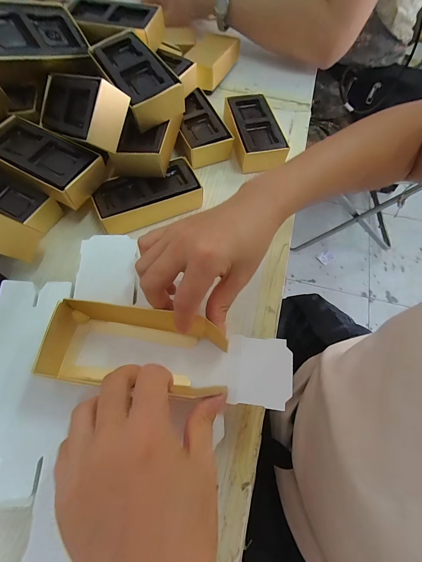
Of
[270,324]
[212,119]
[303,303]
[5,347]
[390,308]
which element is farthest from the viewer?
[390,308]

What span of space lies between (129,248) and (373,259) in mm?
1154

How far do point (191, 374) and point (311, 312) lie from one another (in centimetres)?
31.6

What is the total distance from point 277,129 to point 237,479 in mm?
383

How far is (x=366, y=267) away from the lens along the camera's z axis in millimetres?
1132

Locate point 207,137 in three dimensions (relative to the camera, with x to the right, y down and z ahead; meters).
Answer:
(-0.004, -0.177, 0.341)

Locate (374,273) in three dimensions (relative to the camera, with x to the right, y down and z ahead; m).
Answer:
(0.667, -0.032, 1.127)

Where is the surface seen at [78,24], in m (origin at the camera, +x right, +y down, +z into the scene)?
(-0.152, -0.296, 0.319)

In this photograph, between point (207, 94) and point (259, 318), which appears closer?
point (259, 318)

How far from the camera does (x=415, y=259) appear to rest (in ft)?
3.772

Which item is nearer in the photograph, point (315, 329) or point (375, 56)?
point (315, 329)

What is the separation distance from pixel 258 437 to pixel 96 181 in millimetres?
294

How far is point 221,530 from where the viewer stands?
0.204 metres

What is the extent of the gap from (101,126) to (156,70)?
0.094m

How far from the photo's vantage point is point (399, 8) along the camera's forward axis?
0.487 metres

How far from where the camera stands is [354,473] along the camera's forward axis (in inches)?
8.32

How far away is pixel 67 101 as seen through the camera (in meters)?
0.274

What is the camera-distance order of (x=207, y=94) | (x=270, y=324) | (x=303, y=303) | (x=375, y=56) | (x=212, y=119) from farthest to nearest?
(x=375, y=56) → (x=303, y=303) → (x=207, y=94) → (x=212, y=119) → (x=270, y=324)

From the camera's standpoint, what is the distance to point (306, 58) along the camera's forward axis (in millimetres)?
439

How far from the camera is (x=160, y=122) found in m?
0.296

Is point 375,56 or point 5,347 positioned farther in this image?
point 375,56

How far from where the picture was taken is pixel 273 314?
27.9 centimetres

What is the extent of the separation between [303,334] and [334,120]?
1.799 feet
